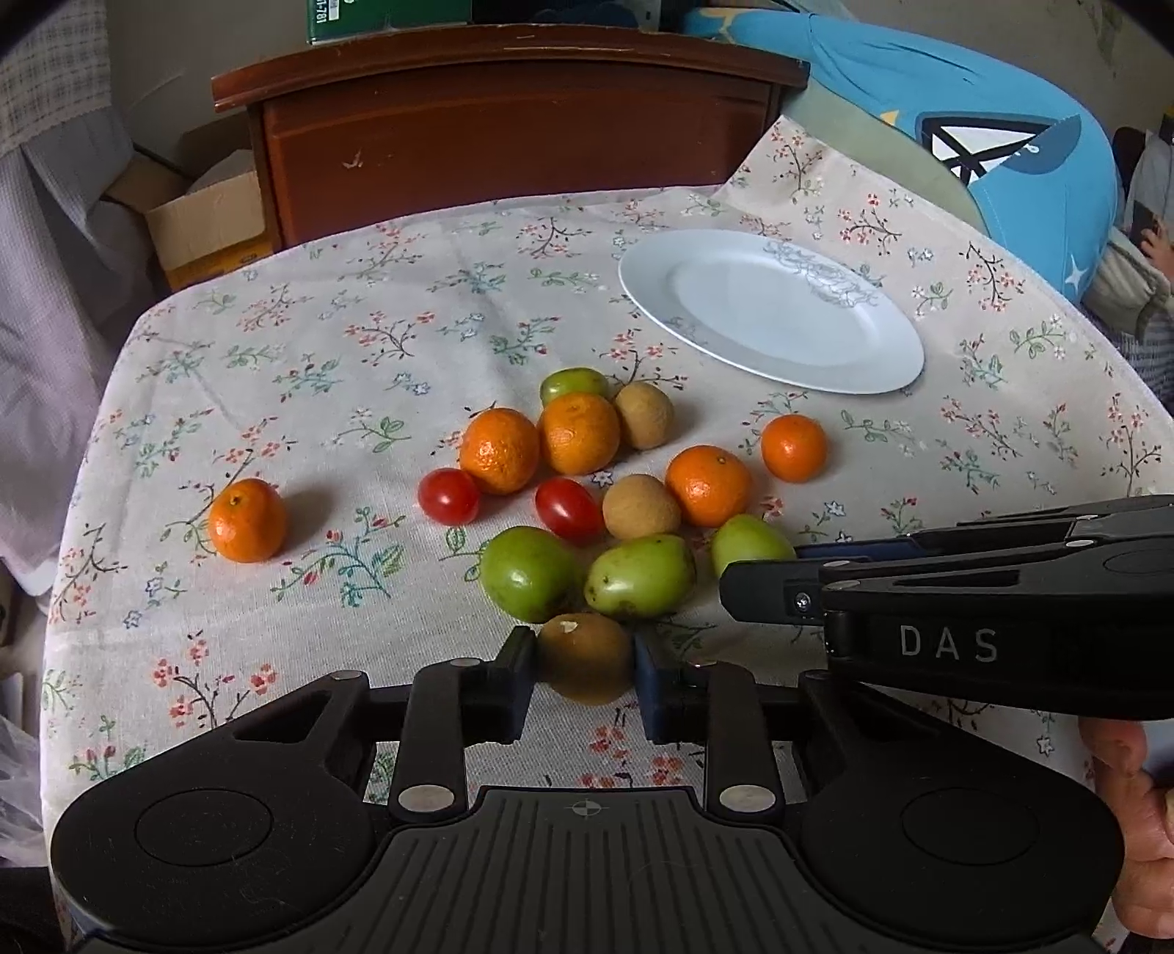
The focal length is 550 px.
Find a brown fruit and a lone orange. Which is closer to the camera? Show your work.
Brown fruit: pixel (582, 649), depth ≈ 13.9 cm
Lone orange: pixel (247, 519), depth ≈ 17.4 cm
Depths: 13.9 < 17.4
Closer: brown fruit
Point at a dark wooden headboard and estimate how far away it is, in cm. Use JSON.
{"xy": [507, 124], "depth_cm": 34.5}
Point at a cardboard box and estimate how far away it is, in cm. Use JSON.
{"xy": [205, 219], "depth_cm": 37.8}
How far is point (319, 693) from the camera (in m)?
0.088
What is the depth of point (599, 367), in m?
0.278
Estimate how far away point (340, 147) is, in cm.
30.7
